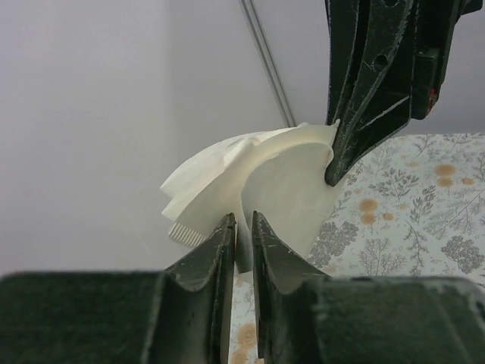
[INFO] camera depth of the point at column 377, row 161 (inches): 29.5
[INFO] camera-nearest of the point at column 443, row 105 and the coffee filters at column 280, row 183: coffee filters at column 280, row 183
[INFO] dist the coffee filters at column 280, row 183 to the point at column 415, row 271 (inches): 17.7
